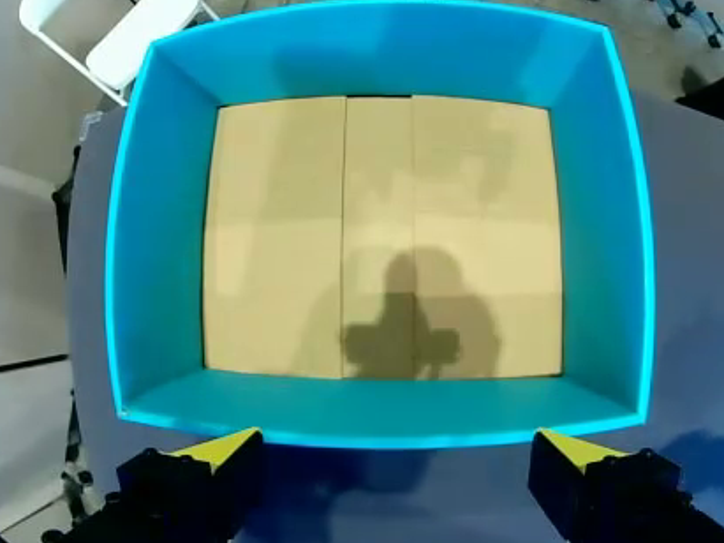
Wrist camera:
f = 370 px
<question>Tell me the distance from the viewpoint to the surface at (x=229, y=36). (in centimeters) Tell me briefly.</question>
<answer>The surface at (x=229, y=36) has a depth from the camera of 24.4cm.</answer>
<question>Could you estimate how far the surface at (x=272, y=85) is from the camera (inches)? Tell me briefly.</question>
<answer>Measured from the camera, the surface at (x=272, y=85) is 13.0in away.</answer>
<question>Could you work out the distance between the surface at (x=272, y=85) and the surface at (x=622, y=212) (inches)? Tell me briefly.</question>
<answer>Measured point to point, the surface at (x=272, y=85) and the surface at (x=622, y=212) are 12.9in apart.</answer>
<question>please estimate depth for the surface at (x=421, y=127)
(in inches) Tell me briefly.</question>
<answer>Along the camera's viewing axis, the surface at (x=421, y=127) is 13.5in out.</answer>
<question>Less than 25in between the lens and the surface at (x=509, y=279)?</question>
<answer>yes</answer>
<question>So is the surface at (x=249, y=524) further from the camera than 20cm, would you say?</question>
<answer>yes</answer>
